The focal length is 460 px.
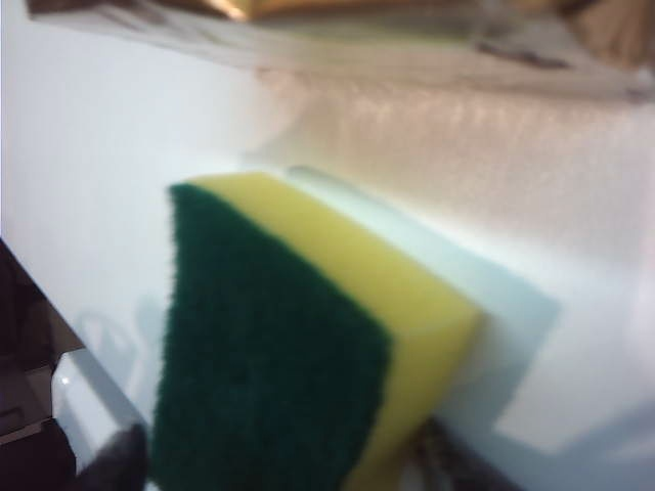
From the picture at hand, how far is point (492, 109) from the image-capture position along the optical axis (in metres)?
0.071

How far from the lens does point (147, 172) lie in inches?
6.06

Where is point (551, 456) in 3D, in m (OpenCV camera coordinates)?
(0.035, 0.034, 0.074)

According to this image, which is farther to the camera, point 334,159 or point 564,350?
point 334,159

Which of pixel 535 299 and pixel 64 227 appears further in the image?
pixel 64 227

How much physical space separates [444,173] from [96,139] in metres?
0.151

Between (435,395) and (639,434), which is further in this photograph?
(435,395)

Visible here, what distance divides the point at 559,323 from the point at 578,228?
0.015 metres

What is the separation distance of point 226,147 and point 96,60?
0.084 metres

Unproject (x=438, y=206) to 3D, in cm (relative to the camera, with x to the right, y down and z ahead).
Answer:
(1.8, -0.7, 8.0)

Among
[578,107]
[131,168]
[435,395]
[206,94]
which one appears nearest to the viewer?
[578,107]

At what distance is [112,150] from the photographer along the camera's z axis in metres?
0.171

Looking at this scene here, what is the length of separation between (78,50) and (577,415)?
19.8 centimetres

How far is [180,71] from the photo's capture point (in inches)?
5.13

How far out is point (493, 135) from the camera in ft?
0.235

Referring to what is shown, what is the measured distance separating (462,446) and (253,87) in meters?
0.088

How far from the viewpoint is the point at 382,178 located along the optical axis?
8.8 centimetres

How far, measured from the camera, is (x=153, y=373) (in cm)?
18.4

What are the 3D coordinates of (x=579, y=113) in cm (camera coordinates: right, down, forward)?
(3.3, -1.8, 6.3)

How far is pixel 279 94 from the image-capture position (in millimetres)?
104

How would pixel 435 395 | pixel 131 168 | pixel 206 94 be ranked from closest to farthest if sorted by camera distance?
pixel 435 395 < pixel 206 94 < pixel 131 168

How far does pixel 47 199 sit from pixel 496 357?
235 mm

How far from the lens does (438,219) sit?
0.265ft
